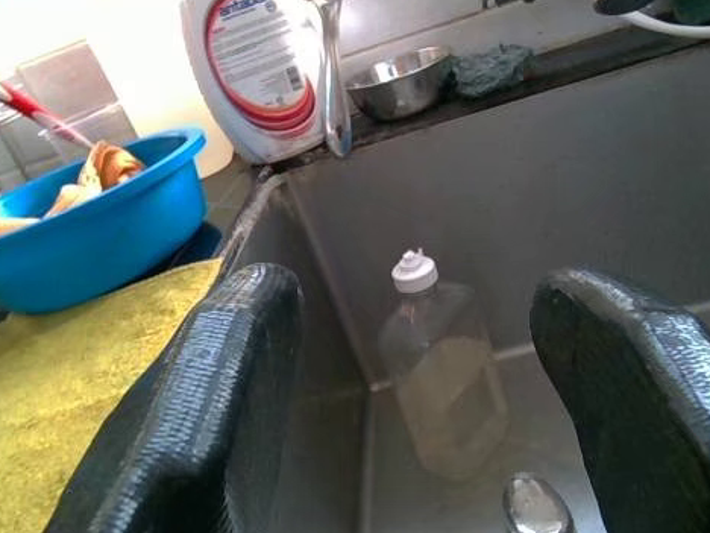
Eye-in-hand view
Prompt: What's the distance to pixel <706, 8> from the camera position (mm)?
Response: 400

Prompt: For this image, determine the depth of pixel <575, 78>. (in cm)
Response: 41.4

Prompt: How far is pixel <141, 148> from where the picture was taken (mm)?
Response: 431

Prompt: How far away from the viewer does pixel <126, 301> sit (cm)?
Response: 32.1

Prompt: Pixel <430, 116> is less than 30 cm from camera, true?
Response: no

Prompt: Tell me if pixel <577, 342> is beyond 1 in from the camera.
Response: yes

